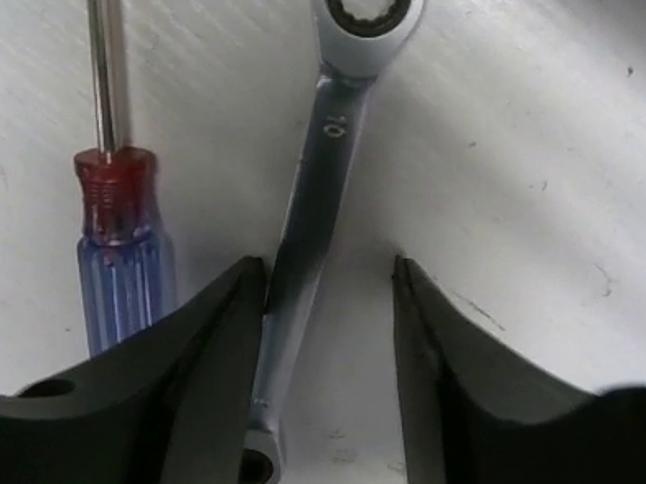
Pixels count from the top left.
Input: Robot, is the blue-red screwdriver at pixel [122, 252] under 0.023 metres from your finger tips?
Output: No.
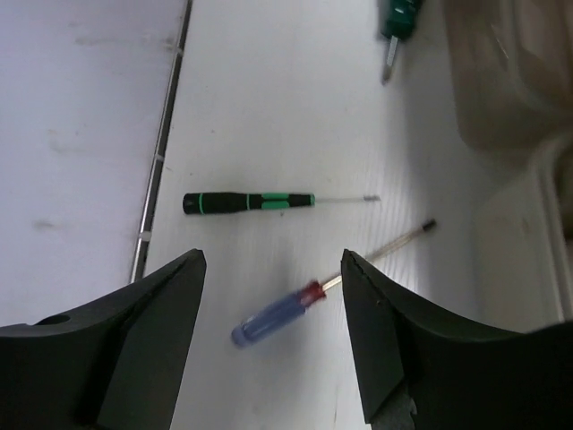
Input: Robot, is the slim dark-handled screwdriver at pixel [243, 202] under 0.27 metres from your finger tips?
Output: Yes.
